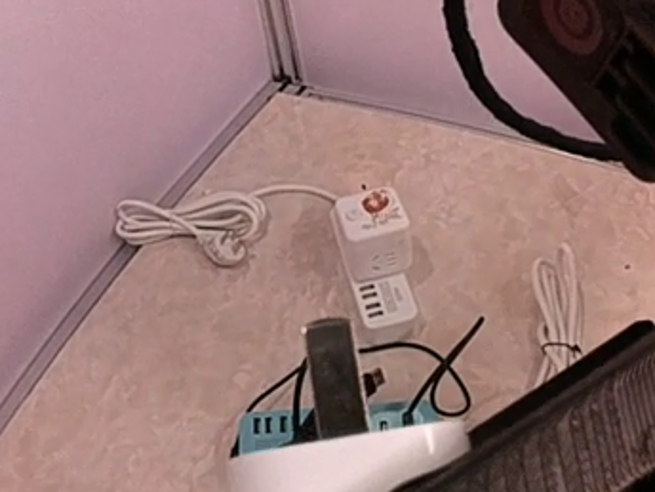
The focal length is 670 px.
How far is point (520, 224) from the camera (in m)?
0.685
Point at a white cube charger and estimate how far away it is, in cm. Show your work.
Location: (372, 222)
Edge pixels: (363, 193), (384, 277)
Size in pixels = √((384 - 363)² + (277 - 193)²) = 87 px
Physical size ≈ 7.6 cm
Depth = focal length · physical size / size in pixels = 670 · 7.6 / 87 = 58.5 cm
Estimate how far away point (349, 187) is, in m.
0.733
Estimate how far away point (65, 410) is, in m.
0.591
